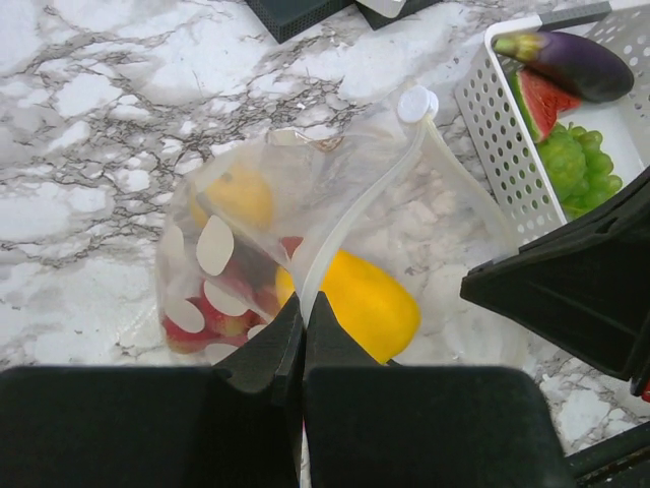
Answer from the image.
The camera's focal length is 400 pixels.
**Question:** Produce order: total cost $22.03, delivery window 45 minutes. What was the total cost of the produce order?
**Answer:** $22.03

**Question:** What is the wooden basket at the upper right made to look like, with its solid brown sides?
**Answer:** The basket isn't brown or solid-sided; it is white with rows of small holes.

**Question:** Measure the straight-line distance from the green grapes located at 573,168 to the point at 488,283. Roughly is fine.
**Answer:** 216mm

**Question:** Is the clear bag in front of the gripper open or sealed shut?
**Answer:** Open

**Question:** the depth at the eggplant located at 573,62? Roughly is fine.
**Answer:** 366mm

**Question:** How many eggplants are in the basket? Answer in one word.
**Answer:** One

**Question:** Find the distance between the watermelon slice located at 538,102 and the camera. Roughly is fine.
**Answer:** 366mm

